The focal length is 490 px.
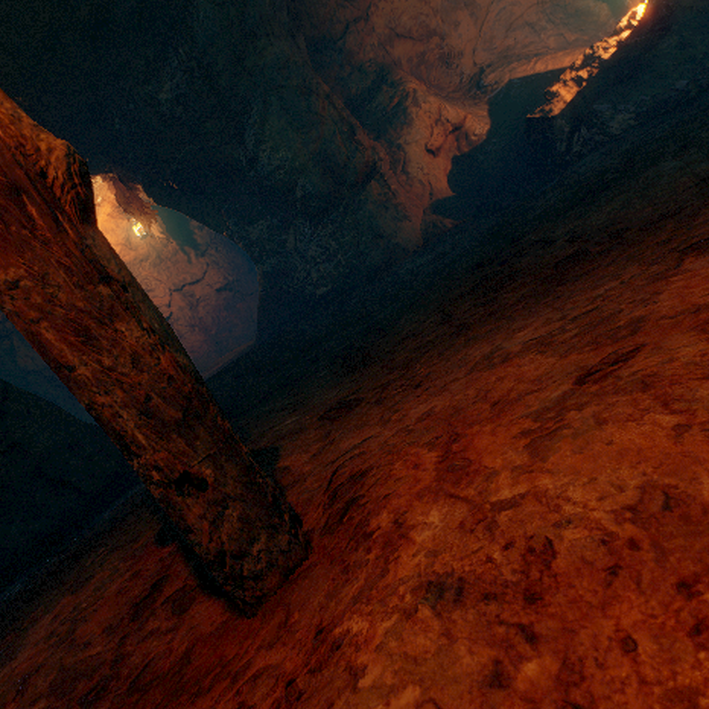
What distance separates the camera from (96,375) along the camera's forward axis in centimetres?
114

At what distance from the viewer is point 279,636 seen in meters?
1.08

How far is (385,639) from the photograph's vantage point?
2.80 ft

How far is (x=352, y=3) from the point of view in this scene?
26.8 ft

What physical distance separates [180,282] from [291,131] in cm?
855

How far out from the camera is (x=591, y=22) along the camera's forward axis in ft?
33.9

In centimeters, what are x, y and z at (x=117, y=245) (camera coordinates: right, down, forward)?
(-646, -294, 1287)

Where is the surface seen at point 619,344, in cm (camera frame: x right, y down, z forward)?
(76, -3, 148)

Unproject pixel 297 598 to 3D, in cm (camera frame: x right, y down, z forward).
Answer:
(-15, 61, 119)

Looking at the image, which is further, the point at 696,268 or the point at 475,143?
the point at 475,143

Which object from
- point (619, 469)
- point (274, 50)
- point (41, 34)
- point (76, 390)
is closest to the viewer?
point (619, 469)

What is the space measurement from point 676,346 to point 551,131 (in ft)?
24.1

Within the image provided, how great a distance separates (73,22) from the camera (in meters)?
5.75

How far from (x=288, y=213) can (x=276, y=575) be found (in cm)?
779

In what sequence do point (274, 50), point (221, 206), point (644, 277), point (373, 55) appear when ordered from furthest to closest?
1. point (221, 206)
2. point (373, 55)
3. point (274, 50)
4. point (644, 277)

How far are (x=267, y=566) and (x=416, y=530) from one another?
0.46 meters

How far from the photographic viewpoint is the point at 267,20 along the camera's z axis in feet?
21.9

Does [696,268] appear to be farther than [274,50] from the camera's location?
No

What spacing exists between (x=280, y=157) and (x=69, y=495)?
5420mm

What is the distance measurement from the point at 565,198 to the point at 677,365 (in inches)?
143

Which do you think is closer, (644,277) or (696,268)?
(696,268)

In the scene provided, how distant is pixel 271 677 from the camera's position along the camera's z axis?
96 cm

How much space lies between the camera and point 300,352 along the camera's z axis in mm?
5934
